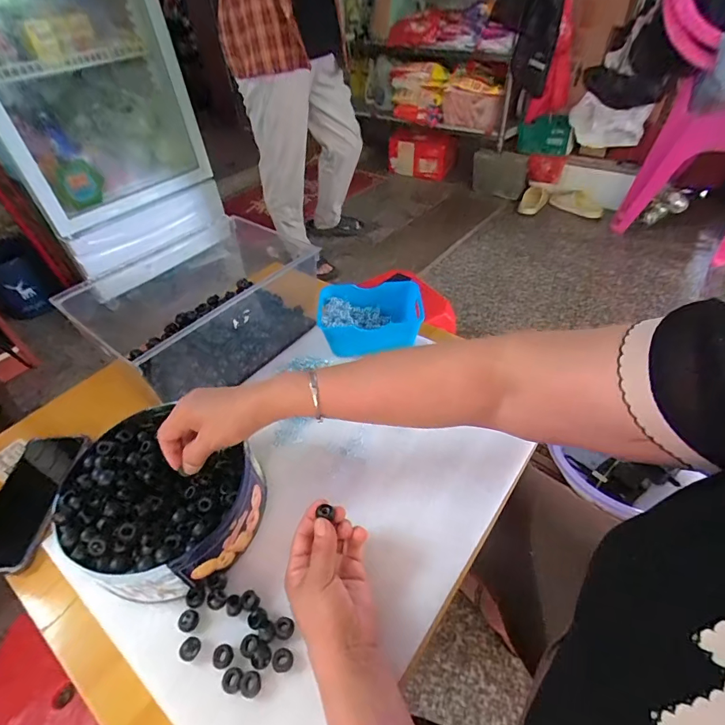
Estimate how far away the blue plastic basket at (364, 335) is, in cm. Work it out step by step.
Opposite edges: (316, 320), (424, 320)
True span ≈ 16.3 cm
Span in pixels = 424 - 316 = 108 px
Focal length ≈ 420 px
Depth = focal length * true span / span in pixels = 420 * 16.3 / 108 = 63.4 cm
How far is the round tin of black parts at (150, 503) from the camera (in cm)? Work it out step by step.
Opposite edges: (173, 406), (76, 568)
True span ≈ 19.9 cm
Span in pixels = sqrt((173 - 76)^2 + (568 - 406)^2) = 189 px
Depth = focal length * true span / span in pixels = 420 * 19.9 / 189 = 44.2 cm
